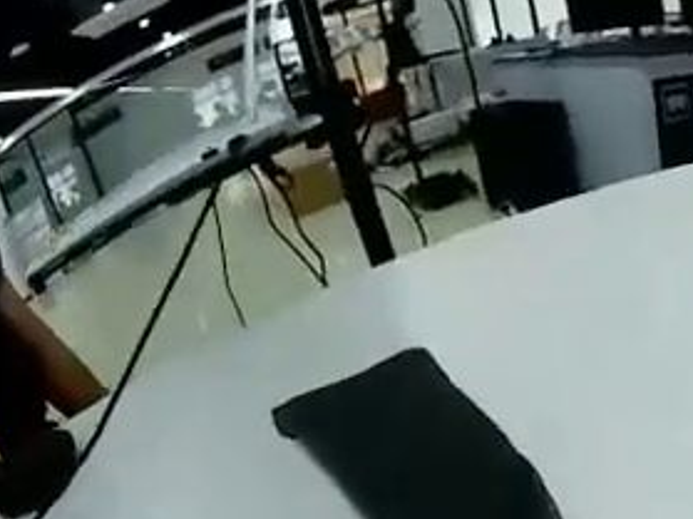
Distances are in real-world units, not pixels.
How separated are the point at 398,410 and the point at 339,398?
0.131 feet

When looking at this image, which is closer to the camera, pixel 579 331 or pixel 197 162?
pixel 579 331

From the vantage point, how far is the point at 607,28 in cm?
218.7

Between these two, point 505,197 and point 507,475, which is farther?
point 505,197

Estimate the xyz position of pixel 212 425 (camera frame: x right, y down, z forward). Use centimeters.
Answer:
(-8.1, 8.9, 28.5)

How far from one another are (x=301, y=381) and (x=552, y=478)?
0.161m

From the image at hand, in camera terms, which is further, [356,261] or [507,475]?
[356,261]

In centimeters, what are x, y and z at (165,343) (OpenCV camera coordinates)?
(-101.3, 40.0, 274.4)

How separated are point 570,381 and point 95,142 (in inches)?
267.74

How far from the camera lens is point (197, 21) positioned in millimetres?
5720

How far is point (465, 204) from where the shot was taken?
2.847 metres

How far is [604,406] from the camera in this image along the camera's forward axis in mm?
184

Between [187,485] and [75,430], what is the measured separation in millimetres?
175

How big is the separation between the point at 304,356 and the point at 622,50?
2022mm

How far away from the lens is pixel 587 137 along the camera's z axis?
199.4cm

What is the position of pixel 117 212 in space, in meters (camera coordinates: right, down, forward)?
(-0.201, -0.049, 0.426)

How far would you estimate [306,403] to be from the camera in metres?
0.263

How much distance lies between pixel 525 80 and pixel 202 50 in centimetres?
473.2

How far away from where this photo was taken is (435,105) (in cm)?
474.6

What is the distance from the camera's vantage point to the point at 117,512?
245 millimetres

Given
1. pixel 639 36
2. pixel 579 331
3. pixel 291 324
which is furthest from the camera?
pixel 639 36

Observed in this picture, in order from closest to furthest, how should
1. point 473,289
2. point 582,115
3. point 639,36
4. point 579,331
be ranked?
point 579,331 → point 473,289 → point 582,115 → point 639,36

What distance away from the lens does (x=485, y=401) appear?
0.708 feet
